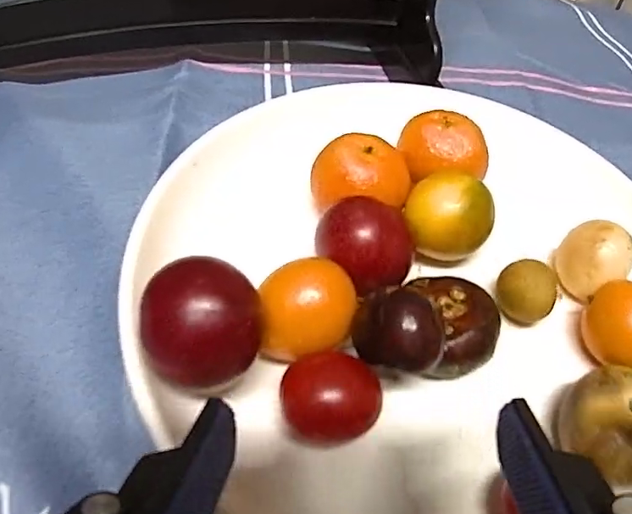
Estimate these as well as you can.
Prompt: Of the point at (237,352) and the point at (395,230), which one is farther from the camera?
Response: The more distant is the point at (395,230).

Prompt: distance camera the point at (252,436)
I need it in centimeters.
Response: That's 16.8 centimeters.

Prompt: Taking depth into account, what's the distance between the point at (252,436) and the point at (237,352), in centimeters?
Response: My estimate is 3.7 centimeters.

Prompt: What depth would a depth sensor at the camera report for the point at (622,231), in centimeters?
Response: That's 20.4 centimeters.

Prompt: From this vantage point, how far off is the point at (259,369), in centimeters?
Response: Around 18.7 centimeters.

